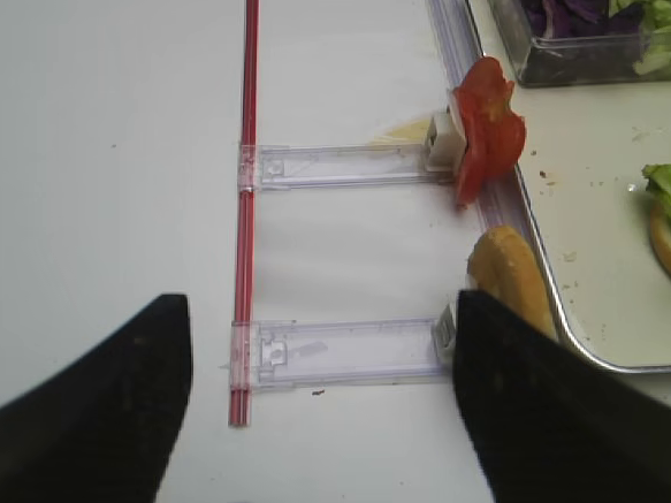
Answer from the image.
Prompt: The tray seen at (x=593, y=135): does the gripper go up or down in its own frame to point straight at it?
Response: down

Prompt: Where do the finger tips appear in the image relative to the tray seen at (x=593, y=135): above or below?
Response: below

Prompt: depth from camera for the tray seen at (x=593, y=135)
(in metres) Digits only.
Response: 0.420

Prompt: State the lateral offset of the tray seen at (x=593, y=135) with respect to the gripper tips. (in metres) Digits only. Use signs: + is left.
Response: -0.204

